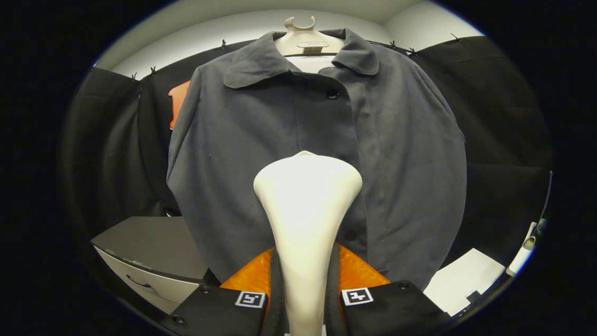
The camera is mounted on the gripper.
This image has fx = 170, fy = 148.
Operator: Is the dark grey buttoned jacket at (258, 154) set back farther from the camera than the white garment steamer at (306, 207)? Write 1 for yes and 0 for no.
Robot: 1
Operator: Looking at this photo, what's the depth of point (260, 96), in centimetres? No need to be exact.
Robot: About 19 centimetres from the camera.
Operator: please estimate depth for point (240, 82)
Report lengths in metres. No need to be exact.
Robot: Roughly 0.19 metres from the viewpoint.
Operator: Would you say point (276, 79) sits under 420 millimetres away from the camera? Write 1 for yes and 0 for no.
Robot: 1
